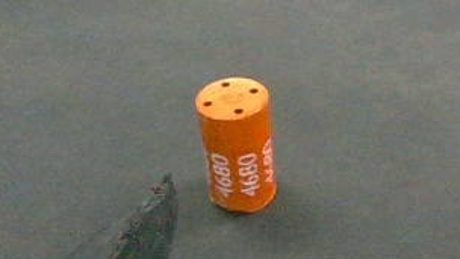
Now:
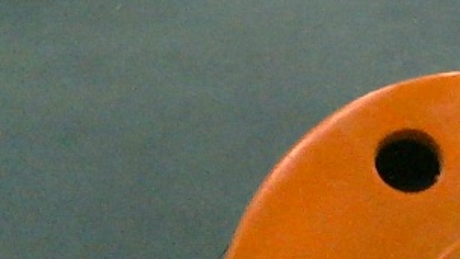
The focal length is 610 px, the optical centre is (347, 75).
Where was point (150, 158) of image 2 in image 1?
[130, 131]
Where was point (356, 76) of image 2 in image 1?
[336, 60]
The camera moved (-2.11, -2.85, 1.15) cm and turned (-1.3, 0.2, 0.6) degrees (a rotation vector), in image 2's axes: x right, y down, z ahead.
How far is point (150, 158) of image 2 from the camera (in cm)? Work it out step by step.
Same point in image 1: (130, 131)
Lens distortion: small
Without the rotation = (130, 131) rotated by (1.3, -0.2, -0.6) degrees = (129, 119)
Parallax in y = 119 - 158 = -39 px
Pixels from centre = 119 - 75 = 44 px
Depth = (focal length * move down - pixels from centre * move ahead) / parallax = (610 * (-2.85) - 44 * 1.15) / (-39) = (-1738.5 - 50.6) / (-39) = -1789.1 / (-39) = 45.9 cm
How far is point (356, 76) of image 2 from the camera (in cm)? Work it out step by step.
Same point in image 1: (336, 60)
Lens distortion: small
Without the rotation = (336, 60) rotated by (1.3, -0.2, -0.6) degrees = (334, 46)
Parallax in y = 46 - 76 = -30 px
Pixels from centre = 46 - 75 = -29 px
Depth = (focal length * move down - pixels from centre * move ahead) / parallax = (610 * (-2.85) - (-29) * 1.15) / (-30) = (-1738.5 - (-33.35)) / (-30) = -1705.15 / (-30) = 56.8 cm
